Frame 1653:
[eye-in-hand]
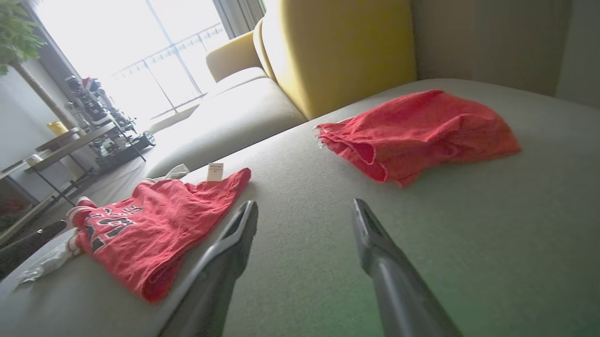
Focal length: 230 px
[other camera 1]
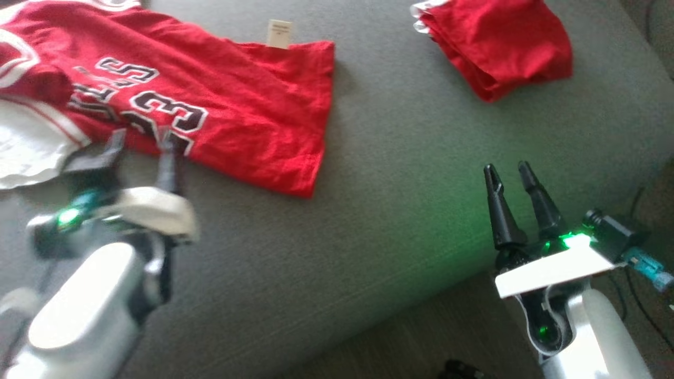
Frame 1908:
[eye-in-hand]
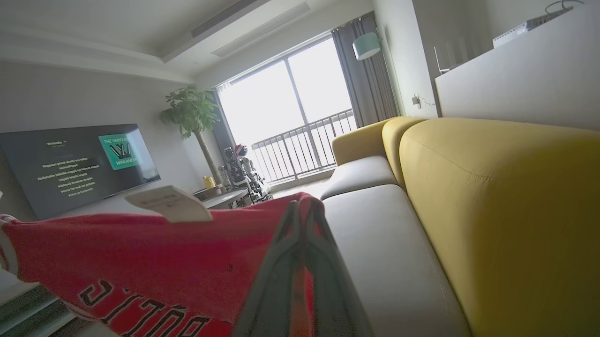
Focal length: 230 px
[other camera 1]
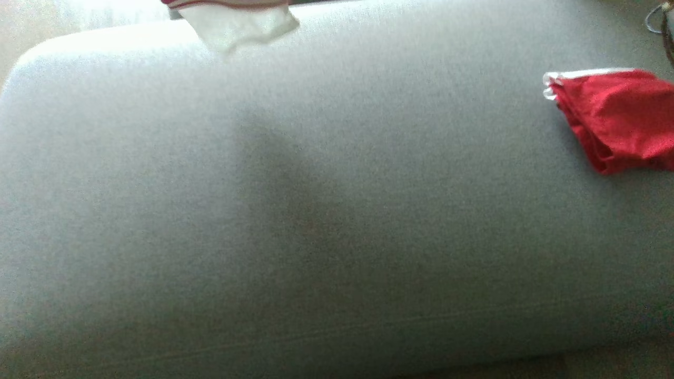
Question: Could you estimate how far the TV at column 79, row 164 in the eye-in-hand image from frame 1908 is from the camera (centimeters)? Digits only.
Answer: 191.6

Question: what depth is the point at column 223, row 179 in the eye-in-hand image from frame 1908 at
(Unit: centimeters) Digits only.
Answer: 311.6

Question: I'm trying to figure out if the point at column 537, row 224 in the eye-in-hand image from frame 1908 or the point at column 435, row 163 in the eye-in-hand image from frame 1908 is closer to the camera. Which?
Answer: point at column 537, row 224 in the eye-in-hand image from frame 1908

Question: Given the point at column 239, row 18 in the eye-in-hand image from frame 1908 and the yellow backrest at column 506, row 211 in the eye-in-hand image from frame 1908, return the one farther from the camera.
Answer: point at column 239, row 18 in the eye-in-hand image from frame 1908

